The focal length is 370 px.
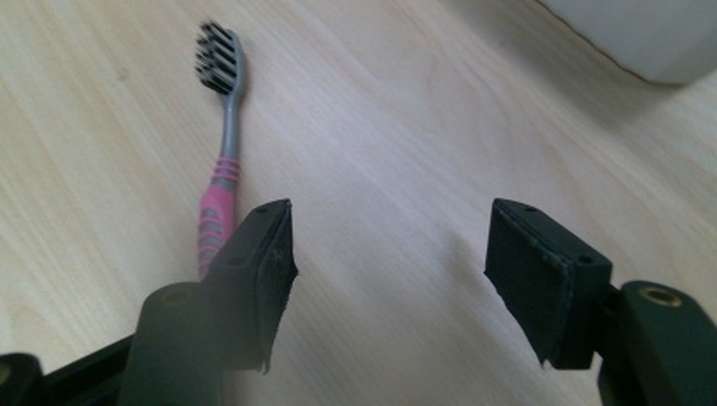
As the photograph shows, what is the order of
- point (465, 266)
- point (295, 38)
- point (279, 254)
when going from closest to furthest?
point (279, 254) → point (465, 266) → point (295, 38)

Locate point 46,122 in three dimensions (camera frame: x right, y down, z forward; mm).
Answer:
(-132, -34, 155)

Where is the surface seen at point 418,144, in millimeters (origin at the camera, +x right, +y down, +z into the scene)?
(23, -22, 141)

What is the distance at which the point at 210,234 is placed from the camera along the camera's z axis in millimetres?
130

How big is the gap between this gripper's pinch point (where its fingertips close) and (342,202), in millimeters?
29

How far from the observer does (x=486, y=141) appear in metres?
0.139

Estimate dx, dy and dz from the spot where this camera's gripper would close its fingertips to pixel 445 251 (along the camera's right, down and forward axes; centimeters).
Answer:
(2.2, 1.1, 1.7)

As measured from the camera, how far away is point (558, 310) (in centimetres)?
7.0

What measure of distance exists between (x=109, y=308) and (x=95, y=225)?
3.3cm

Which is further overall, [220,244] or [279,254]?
[220,244]

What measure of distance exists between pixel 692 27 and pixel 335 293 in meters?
0.141

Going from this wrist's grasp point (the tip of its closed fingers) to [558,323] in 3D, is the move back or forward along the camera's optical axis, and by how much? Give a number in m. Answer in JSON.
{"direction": "back", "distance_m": 0.042}

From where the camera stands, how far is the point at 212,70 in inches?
5.55

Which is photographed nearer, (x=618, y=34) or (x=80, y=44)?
(x=618, y=34)

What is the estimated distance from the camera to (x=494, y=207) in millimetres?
94

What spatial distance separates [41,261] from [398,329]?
0.136 m

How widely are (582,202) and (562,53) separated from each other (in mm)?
62

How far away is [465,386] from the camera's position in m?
0.118

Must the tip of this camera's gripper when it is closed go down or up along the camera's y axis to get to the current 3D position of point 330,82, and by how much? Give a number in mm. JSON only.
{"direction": "up", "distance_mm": 56}

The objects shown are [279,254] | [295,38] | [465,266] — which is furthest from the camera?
[295,38]

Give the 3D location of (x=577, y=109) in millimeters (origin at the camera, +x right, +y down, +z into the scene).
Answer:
(84, -36, 140)

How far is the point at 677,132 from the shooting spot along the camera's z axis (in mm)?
135

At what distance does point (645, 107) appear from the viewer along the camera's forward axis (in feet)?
0.453

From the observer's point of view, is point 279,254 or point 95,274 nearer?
point 279,254

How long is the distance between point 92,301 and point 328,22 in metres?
0.145

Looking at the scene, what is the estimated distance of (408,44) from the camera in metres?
0.153
